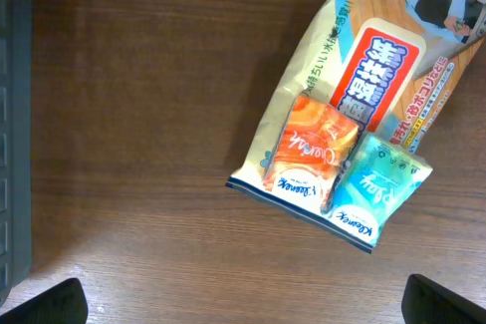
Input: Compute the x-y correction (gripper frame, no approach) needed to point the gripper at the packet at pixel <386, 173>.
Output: Right by 0.100m / down by 0.025m
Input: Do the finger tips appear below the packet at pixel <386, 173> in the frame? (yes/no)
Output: Yes
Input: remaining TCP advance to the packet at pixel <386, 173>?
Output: Approximately 0.137m
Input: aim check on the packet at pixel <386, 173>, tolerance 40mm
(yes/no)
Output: No
